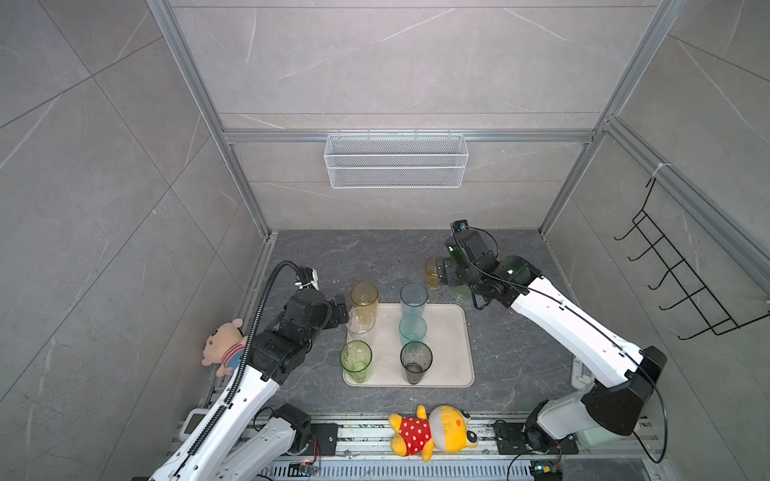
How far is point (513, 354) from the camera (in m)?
0.904
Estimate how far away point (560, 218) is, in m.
1.184
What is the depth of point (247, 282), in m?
1.133
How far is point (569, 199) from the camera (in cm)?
112.1
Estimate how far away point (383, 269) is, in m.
1.115
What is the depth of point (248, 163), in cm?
103.0
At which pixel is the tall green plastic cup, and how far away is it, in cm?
(355, 361), 85.2 cm
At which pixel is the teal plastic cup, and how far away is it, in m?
(409, 331), 0.916 m
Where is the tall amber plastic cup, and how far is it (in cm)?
(364, 305), 85.2 cm
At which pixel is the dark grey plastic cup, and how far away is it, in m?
(416, 357), 0.716 m
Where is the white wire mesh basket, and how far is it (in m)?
(351, 163), 0.906 m
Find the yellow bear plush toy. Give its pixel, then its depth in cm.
(447, 429), 69.1 cm
